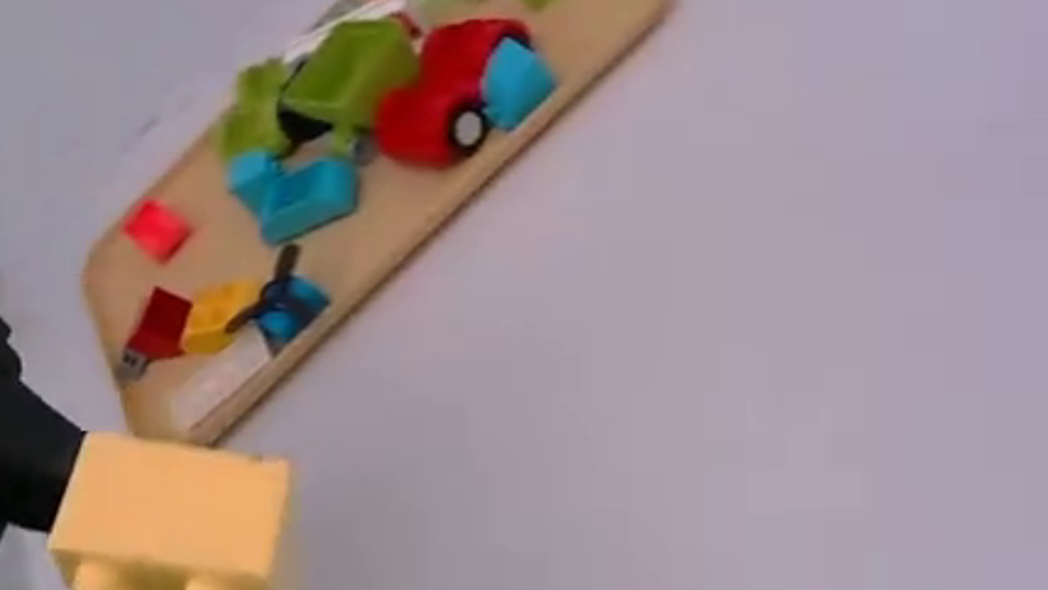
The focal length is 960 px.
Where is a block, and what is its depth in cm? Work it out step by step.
Location: (162, 544)
Edges: (53, 532), (278, 566)
Apparent size = √((278 − 53)² + (566 − 532)²) = 228 px
Physical size ≈ 3.2 cm
Depth = focal length × physical size ÷ apparent size = 960 × 3.2 ÷ 228 = 13.5 cm
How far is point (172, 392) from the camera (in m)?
0.554
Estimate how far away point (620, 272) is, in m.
0.410
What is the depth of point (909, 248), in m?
0.337
